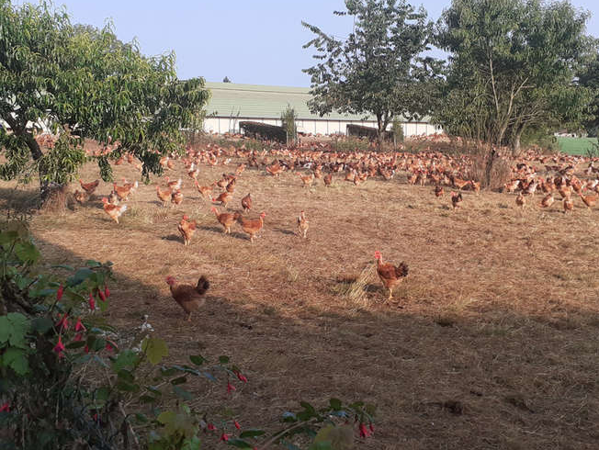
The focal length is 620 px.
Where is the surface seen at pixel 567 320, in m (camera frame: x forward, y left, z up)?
(6.72, -2.92, -1.03)

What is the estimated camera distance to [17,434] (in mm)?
2135

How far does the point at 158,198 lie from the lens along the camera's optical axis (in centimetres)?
1509

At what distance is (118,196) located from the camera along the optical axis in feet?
45.5

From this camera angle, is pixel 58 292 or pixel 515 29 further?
pixel 515 29

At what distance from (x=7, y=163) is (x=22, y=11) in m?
2.86

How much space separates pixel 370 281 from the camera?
7.98 meters

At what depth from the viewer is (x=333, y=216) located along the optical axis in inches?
524

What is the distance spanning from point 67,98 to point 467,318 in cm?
728

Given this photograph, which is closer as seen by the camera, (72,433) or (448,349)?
(72,433)

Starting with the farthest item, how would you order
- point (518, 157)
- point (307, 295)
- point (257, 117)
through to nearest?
point (257, 117) → point (518, 157) → point (307, 295)

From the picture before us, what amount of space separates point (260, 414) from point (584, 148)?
167ft

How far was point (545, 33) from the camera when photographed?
106ft

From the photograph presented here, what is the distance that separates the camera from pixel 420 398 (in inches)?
190

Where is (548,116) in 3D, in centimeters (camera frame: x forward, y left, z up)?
(2799, -1160, 508)

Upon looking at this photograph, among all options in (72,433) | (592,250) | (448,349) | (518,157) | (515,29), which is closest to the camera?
(72,433)

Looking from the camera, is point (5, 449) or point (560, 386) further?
point (560, 386)

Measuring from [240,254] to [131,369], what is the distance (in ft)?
24.5

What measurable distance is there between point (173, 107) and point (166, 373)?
383 inches

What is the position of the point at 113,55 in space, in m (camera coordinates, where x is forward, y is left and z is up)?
(11.12, 3.39, 3.10)

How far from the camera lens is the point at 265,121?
53.7 meters

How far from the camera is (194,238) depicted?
1056 centimetres

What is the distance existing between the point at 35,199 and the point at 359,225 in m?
6.46
